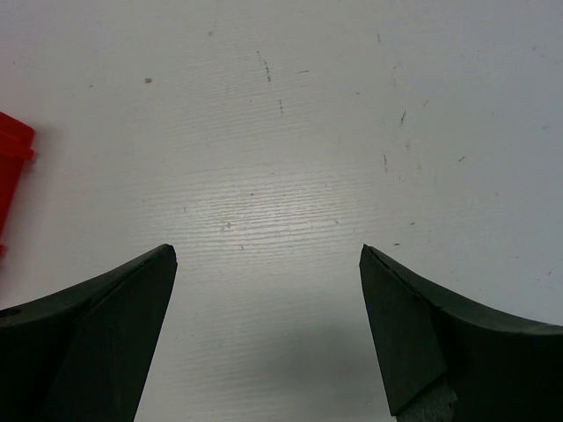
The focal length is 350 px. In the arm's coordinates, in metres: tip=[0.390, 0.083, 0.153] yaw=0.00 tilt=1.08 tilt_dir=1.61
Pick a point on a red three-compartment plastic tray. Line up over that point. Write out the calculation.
Red three-compartment plastic tray: at (16, 135)
Where the gripper would land: (288, 268)
Error right in the picture: about -0.235 m
Error up in the picture: about 0.113 m
Picture right, in the arm's axes = (cos(yaw), sin(yaw)) = (cos(0.00), sin(0.00)) = (1.000, 0.000)
Picture up, in the arm's axes = (-sin(yaw), cos(yaw)) = (0.000, 1.000)
Move = error right * picture right + error up * picture up = -0.235 * (1.000, 0.000) + 0.113 * (0.000, 1.000) = (-0.235, 0.113) m
Target = tip + move = (0.390, 0.083) + (-0.235, 0.113) = (0.155, 0.196) m
Distance to move = sqrt((-0.235)^2 + 0.113^2) = 0.261 m
Lined up before moving (within 0.02 m)? 0.261 >= 0.02, so no
